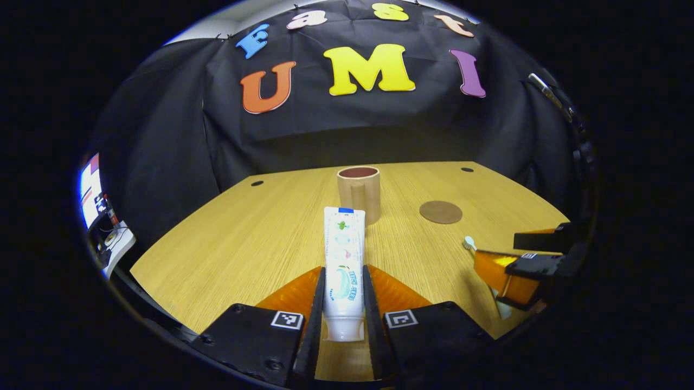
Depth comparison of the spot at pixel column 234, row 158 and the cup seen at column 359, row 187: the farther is the spot at pixel column 234, row 158.
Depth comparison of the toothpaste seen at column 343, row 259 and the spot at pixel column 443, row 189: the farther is the spot at pixel column 443, row 189.
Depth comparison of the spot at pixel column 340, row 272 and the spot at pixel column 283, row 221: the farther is the spot at pixel column 283, row 221.
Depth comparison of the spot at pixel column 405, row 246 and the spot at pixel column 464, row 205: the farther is the spot at pixel column 464, row 205.
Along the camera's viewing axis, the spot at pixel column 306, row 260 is 221 mm out.
